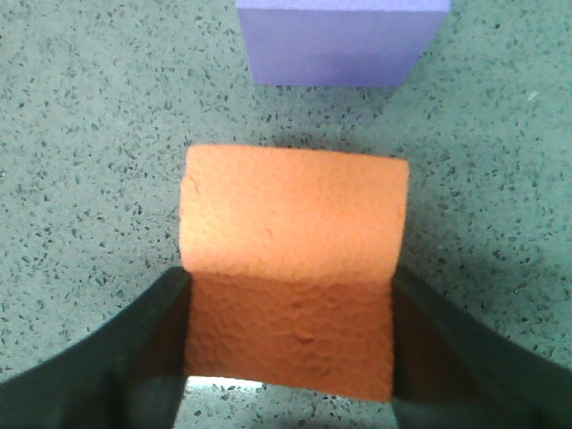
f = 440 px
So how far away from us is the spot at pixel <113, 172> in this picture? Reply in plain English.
Looking through the camera, the spot at pixel <113, 172> is about 18.1 cm away.
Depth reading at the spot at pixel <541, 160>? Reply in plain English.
The image puts the spot at pixel <541, 160> at a depth of 17.7 cm.
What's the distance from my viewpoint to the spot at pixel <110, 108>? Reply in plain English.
Looking through the camera, the spot at pixel <110, 108> is about 18.5 cm away.
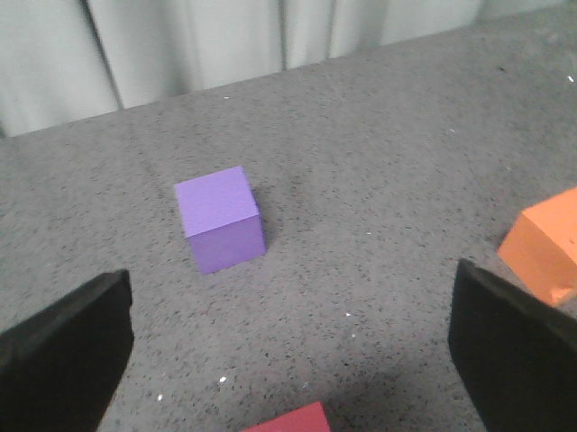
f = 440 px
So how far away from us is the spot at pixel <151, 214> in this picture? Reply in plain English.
Looking through the camera, the spot at pixel <151, 214> is about 44.2 cm away.
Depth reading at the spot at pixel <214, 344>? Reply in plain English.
The image puts the spot at pixel <214, 344> at a depth of 35.2 cm.
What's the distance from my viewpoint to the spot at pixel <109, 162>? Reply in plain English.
Looking through the camera, the spot at pixel <109, 162> is about 49.6 cm away.
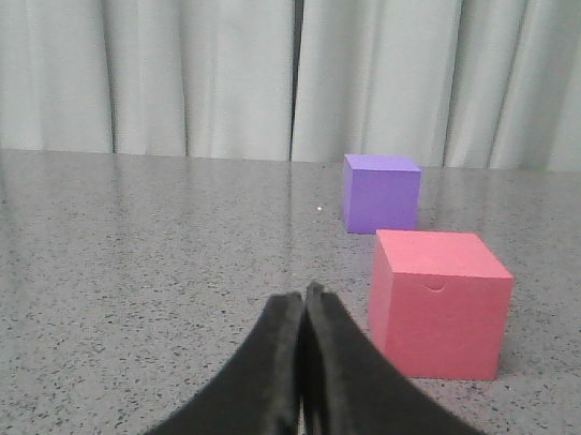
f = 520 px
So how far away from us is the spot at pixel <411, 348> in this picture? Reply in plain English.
Looking through the camera, the spot at pixel <411, 348> is about 27.3 cm away.
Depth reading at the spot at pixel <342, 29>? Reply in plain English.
The image puts the spot at pixel <342, 29> at a depth of 67.9 cm.
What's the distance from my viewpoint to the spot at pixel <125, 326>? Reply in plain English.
Looking through the camera, the spot at pixel <125, 326> is about 31.7 cm away.
